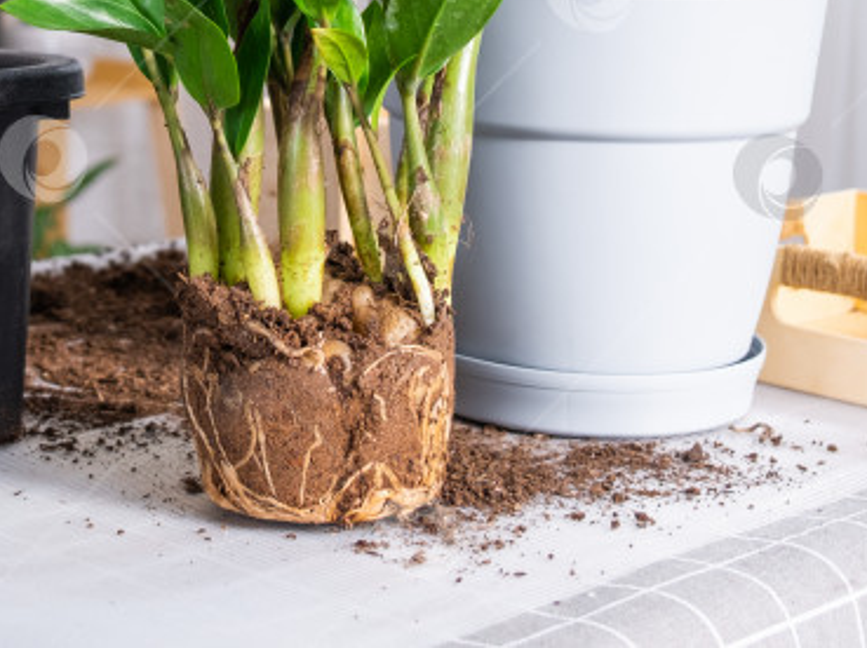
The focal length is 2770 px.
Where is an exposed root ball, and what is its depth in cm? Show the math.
Pixel: (316, 405)
Opposite edges: (184, 369), (445, 437)
Span in the image = sqrt((445 - 184)^2 + (437 - 369)^2) = 270 px
Real span ≈ 12.5 cm
Distance = focal length * real span / span in the image = 2770 * 12.5 / 270 = 128.2 cm
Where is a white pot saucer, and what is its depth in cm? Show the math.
Pixel: (605, 397)
Opposite edges: (454, 400), (750, 397)
Span in the image = sqrt((750 - 454)^2 + (400 - 397)^2) = 296 px
Real span ≈ 15.4 cm
Distance = focal length * real span / span in the image = 2770 * 15.4 / 296 = 144.1 cm
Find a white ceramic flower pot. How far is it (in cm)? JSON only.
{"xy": [628, 193], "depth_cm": 141.1}
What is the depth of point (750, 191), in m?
1.434
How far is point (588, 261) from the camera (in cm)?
142.0
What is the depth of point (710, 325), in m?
1.444
